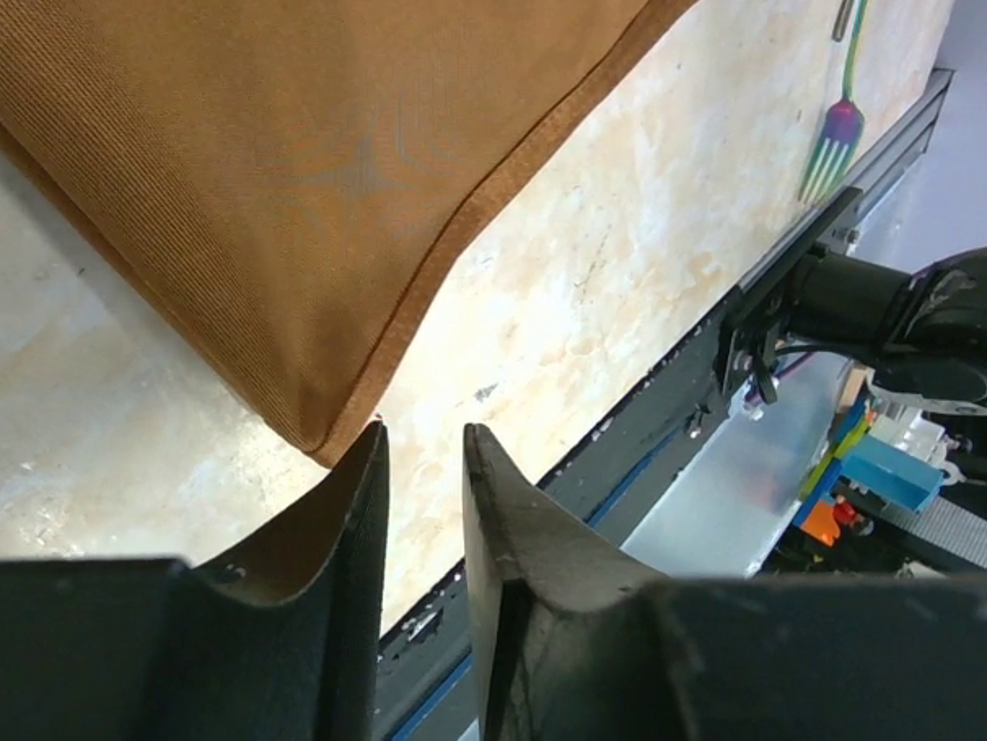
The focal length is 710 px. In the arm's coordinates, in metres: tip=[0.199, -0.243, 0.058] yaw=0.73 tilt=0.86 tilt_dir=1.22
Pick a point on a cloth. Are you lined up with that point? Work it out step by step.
Cloth: at (279, 121)
Going straight down, the gripper lands at: (302, 369)
Gap right in the image ≈ -0.001 m
Gap up in the image ≈ 0.061 m
Image right, in the arm's axes = (cos(yaw), sin(yaw)) = (cos(0.73), sin(0.73)) = (0.745, 0.667)
Image up, in the arm's axes = (-sin(yaw), cos(yaw)) = (-0.667, 0.745)
Move = gap right × image right + gap up × image up = -0.001 × (0.745, 0.667) + 0.061 × (-0.667, 0.745) = (-0.041, 0.045) m
New position = tip + move = (0.199, -0.243) + (-0.041, 0.045) = (0.158, -0.198) m
Distance to move = √((-0.041)² + 0.045²) = 0.061 m
Lined up (within 0.02 m)? 0.061 ≥ 0.02, so no
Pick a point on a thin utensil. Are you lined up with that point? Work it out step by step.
Thin utensil: at (839, 137)
Going straight down, the gripper lands at: (302, 369)
Gap right in the image ≈ 0.384 m
Gap up in the image ≈ 0.001 m
Image right, in the arm's axes = (cos(yaw), sin(yaw)) = (cos(0.73), sin(0.73)) = (0.745, 0.667)
Image up, in the arm's axes = (-sin(yaw), cos(yaw)) = (-0.667, 0.745)
Move = gap right × image right + gap up × image up = 0.384 × (0.745, 0.667) + 0.001 × (-0.667, 0.745) = (0.285, 0.257) m
New position = tip + move = (0.199, -0.243) + (0.285, 0.257) = (0.484, 0.014) m
Distance to move = √(0.285² + 0.257²) = 0.384 m
Lined up (within 0.02 m)? 0.384 ≥ 0.02, so no
